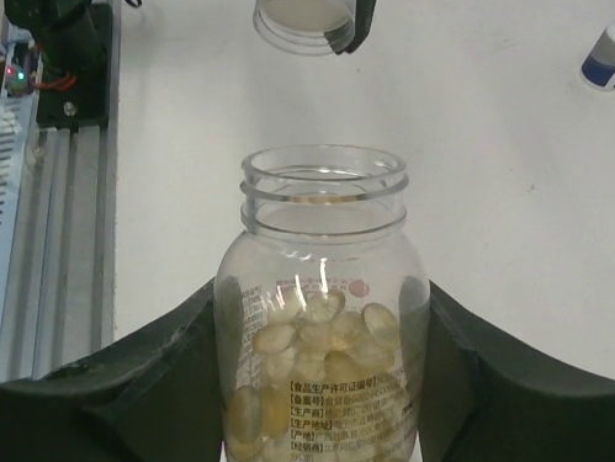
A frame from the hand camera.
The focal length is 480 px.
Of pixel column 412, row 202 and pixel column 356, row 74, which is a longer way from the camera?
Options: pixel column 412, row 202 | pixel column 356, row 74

pixel column 356, row 74

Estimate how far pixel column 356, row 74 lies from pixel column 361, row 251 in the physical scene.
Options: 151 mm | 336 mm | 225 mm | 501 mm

501 mm

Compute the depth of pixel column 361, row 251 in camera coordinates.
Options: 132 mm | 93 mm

93 mm

